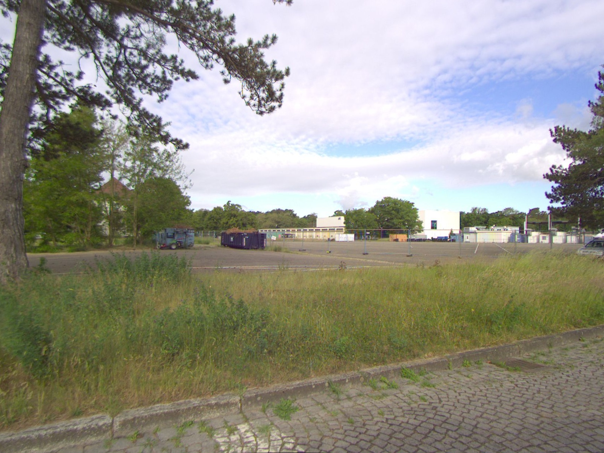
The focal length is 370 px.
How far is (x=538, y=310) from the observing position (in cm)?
660

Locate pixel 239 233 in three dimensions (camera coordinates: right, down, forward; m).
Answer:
(-6.03, 0.63, 35.66)

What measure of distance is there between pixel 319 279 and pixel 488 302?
141 inches

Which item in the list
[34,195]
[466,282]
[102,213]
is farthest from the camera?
[102,213]

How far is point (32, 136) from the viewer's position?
486 inches

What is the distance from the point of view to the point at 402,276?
29.5ft

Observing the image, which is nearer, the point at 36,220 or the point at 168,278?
the point at 168,278

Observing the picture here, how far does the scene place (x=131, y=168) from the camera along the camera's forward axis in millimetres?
30044

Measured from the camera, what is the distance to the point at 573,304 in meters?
7.49

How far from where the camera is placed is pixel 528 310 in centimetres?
673

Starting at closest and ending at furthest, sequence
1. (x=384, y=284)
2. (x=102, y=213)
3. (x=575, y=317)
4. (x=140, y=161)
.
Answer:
(x=575, y=317), (x=384, y=284), (x=102, y=213), (x=140, y=161)

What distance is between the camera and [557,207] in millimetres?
29641

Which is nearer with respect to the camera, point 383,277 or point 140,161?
point 383,277

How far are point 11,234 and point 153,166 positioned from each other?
25.2 m

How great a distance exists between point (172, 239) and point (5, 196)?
2321cm

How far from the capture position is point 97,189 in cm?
2635

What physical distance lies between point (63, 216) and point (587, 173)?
125 feet

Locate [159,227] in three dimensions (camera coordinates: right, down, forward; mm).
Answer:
(-11990, 108, 30922)

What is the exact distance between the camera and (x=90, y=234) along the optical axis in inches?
1004

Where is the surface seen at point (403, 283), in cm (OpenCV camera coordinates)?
(236, 128, 874)

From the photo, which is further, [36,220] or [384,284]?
[36,220]

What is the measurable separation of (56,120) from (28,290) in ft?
30.0

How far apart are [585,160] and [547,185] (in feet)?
22.1
